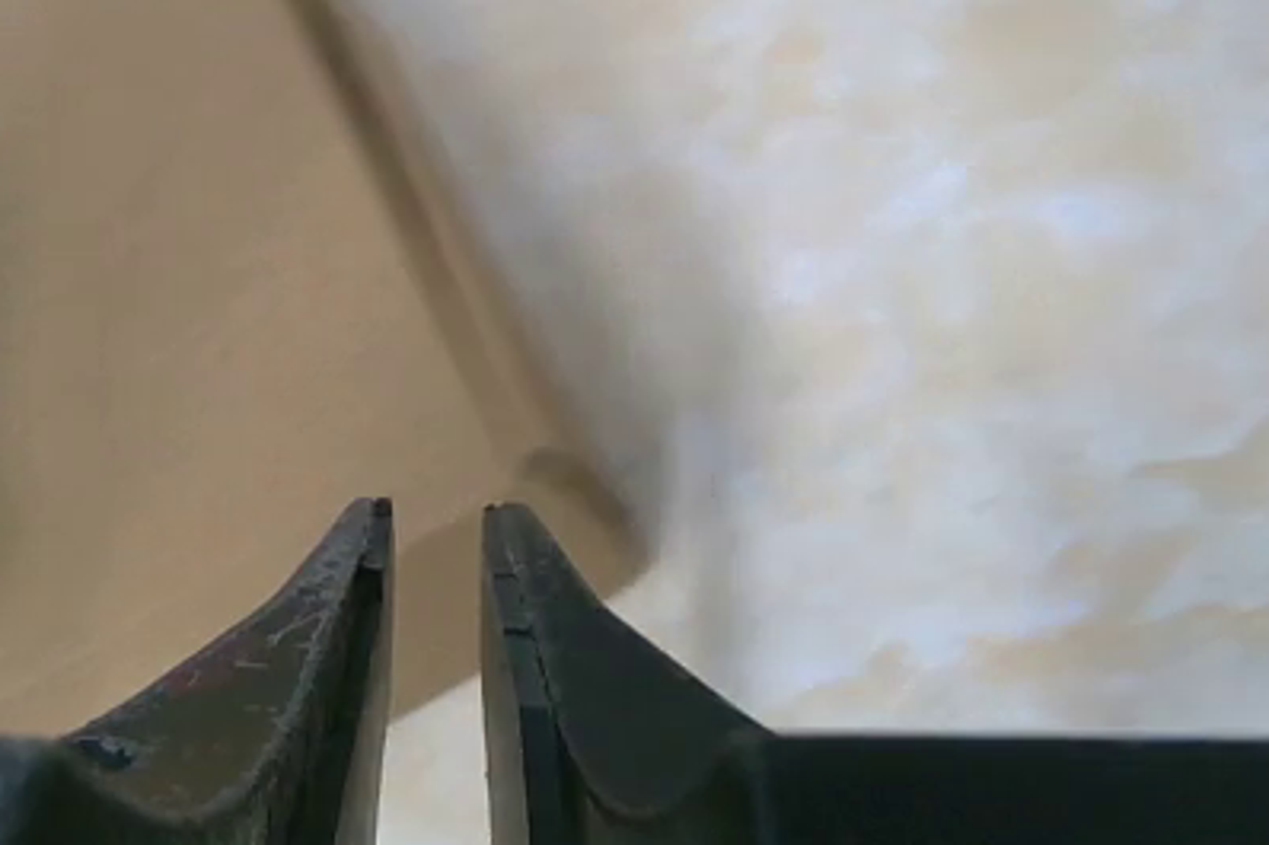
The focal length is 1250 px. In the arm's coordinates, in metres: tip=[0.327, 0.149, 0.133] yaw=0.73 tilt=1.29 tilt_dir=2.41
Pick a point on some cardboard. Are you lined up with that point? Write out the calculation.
Cardboard: at (97, 275)
Going straight down, the gripper lands at: (644, 693)
Offset right in the picture ≈ -0.091 m
Offset up in the picture ≈ 0.078 m
Picture right, in the arm's axes = (cos(yaw), sin(yaw)) = (cos(0.73), sin(0.73)) = (0.745, 0.667)
Picture up, in the arm's axes = (-sin(yaw), cos(yaw)) = (-0.667, 0.745)
Move = offset right × picture right + offset up × picture up = -0.091 × (0.745, 0.667) + 0.078 × (-0.667, 0.745) = (-0.120, -0.003) m
Goal = tip + move = (0.327, 0.149) + (-0.120, -0.003) = (0.207, 0.146) m
Length of the move = √((-0.120)² + (-0.003)²) = 0.120 m
Lined up (within 0.02 m)? 0.120 ≥ 0.02, so no
